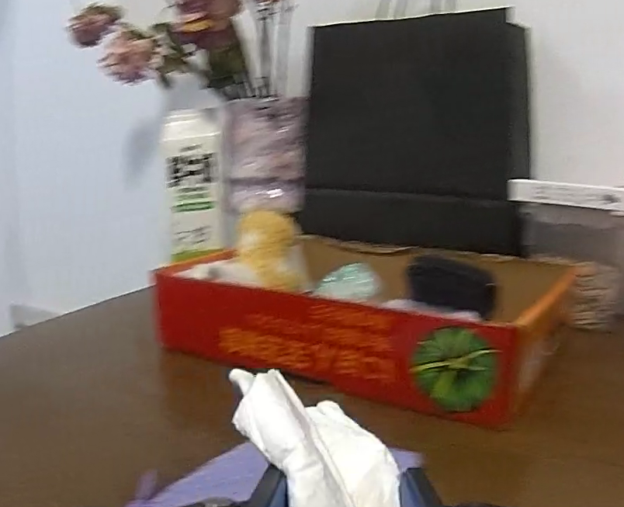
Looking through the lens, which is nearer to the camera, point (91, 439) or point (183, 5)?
point (91, 439)

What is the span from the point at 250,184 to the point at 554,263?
37.4 centimetres

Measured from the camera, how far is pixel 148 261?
1028mm

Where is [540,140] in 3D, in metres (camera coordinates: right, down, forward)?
(0.265, -0.140, 0.635)

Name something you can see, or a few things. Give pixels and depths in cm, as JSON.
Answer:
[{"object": "crumpled white tissue", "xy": [338, 483], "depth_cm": 12.5}]

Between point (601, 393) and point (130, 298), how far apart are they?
55.3 centimetres

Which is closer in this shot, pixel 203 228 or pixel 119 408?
pixel 119 408

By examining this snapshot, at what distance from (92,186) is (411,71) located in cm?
72.9

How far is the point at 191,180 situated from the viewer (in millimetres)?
726

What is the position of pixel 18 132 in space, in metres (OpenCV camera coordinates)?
(-0.686, -0.305, 1.214)

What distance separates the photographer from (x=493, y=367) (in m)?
0.337

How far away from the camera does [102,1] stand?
3.275 ft

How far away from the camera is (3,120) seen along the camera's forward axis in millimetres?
1247

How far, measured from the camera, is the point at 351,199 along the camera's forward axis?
657 millimetres

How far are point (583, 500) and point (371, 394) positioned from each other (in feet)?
0.560

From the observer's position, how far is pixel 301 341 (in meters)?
0.421

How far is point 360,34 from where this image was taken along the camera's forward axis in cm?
62.6

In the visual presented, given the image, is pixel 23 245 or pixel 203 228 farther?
pixel 23 245
